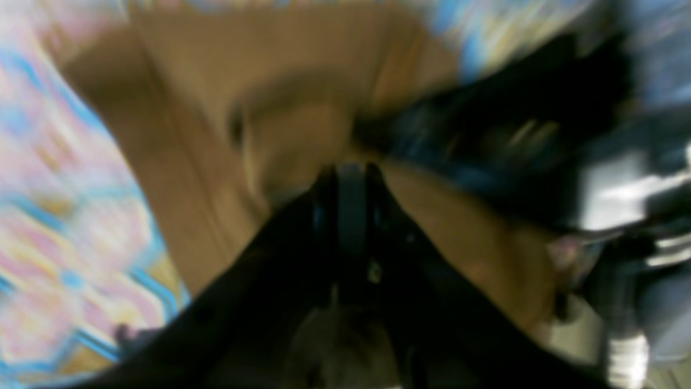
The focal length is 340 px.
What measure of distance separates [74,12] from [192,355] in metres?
0.178

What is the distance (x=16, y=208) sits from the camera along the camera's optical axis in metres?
0.144

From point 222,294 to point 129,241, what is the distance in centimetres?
11.5

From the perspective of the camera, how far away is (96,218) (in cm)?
15.1

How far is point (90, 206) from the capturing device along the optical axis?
0.494 ft

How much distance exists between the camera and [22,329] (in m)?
0.140

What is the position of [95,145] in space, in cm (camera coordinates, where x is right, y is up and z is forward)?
(-11.3, 2.2, 15.3)

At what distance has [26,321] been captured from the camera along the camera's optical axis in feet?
0.462

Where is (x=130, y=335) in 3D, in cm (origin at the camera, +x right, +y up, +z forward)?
(-9.6, -6.3, 14.9)

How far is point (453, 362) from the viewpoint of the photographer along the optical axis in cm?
5.7

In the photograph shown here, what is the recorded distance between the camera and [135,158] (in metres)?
0.154

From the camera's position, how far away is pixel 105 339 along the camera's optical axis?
14.7 cm

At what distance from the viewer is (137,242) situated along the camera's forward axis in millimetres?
154

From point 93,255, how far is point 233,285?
0.398 ft

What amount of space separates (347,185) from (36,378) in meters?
0.160

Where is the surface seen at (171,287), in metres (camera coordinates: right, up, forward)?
(-0.080, -0.043, 0.154)

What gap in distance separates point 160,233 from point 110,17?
4.02 inches

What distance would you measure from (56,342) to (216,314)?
0.448 feet
